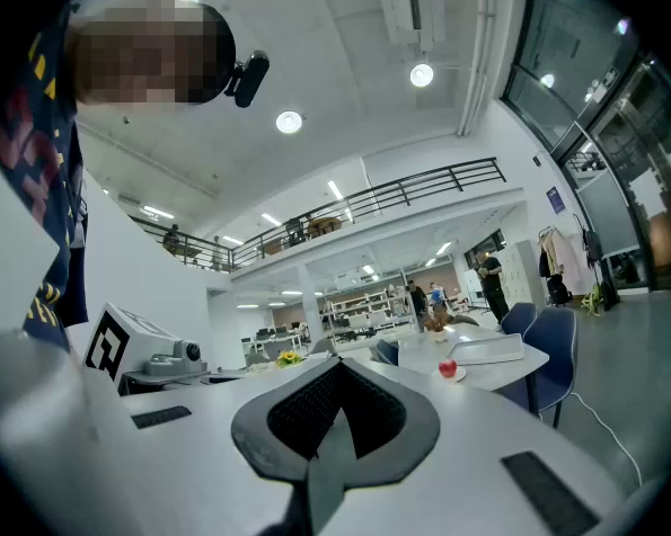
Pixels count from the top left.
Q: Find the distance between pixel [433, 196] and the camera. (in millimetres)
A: 3140 millimetres.
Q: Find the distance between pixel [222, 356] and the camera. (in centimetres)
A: 473.2 centimetres, roughly.
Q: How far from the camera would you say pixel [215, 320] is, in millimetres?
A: Somewhere near 4892 millimetres.
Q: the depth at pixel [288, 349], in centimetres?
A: Pixel [288, 349] sits about 136.7 centimetres away.
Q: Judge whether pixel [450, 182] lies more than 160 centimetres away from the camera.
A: yep
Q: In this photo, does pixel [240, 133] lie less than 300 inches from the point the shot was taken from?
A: yep
